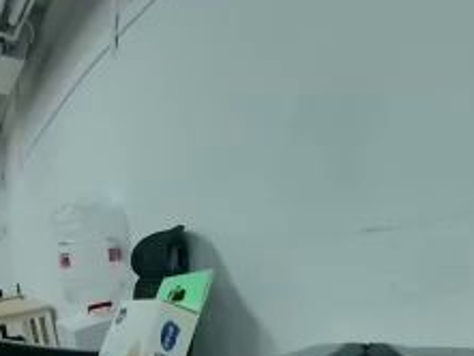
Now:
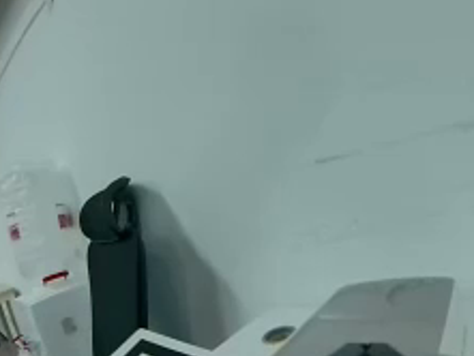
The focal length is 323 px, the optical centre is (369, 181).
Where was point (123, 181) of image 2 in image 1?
[178, 229]
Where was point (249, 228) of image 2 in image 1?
[294, 285]
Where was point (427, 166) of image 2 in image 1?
[464, 243]
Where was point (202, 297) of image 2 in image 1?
[244, 343]
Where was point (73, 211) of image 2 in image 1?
[124, 247]
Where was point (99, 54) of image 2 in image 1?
[161, 106]
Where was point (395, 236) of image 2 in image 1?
[431, 306]
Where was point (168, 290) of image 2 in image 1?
[211, 333]
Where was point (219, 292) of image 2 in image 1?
[261, 341]
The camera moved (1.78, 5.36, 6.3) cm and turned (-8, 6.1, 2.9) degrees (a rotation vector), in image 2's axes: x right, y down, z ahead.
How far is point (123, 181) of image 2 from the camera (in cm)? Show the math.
Match in image 1: (178, 229)
Lens distortion: too large to triangulate
Depth ≈ 76.6 cm
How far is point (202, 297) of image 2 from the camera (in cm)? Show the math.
Match in image 1: (244, 343)
Lens distortion: too large to triangulate
Depth ≈ 81.6 cm
